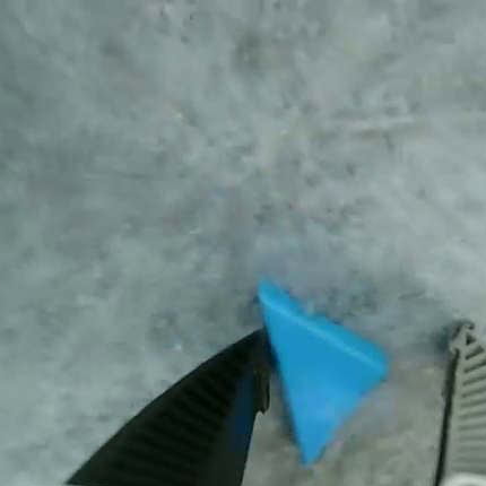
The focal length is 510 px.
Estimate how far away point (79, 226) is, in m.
0.110
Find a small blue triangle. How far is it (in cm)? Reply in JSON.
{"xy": [330, 367], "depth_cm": 11.6}
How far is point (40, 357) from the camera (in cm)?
12.4
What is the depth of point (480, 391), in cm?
9.7
